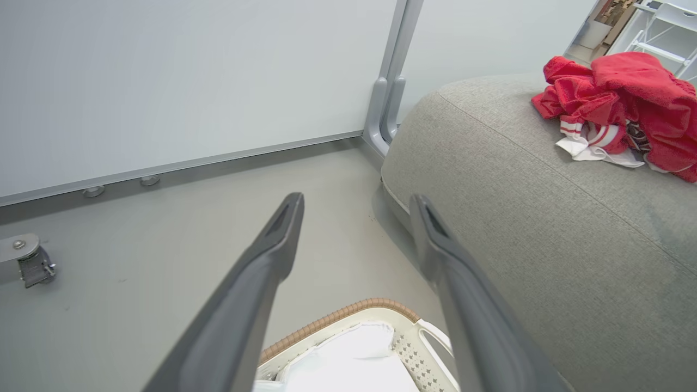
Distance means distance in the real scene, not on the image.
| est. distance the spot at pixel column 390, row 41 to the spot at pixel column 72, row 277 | 75 cm |
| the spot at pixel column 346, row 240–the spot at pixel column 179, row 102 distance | 41 cm |
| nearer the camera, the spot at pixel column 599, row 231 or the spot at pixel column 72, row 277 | the spot at pixel column 599, row 231 |
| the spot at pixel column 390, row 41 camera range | 63 cm |
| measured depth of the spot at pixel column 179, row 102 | 48 cm |
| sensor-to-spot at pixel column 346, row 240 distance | 55 cm |
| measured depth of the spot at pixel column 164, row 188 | 53 cm |
